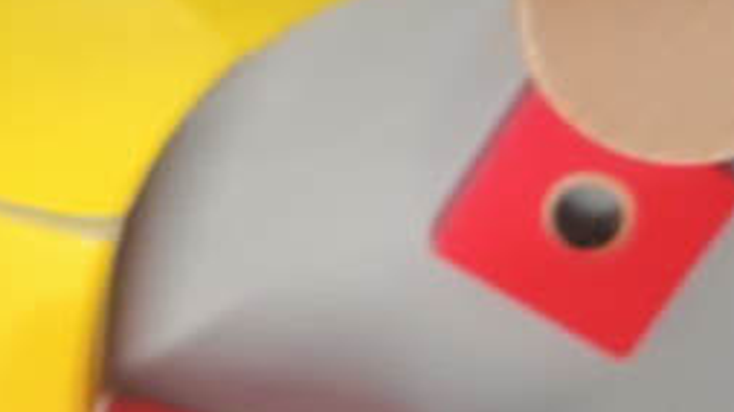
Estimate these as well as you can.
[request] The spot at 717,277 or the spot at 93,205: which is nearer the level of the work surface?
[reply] the spot at 717,277
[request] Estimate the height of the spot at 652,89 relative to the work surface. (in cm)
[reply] around 4.2cm
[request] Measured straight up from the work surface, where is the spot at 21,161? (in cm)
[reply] around 3.2cm
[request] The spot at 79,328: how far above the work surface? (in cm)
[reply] around 2.9cm
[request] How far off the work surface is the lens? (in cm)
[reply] around 21.1cm
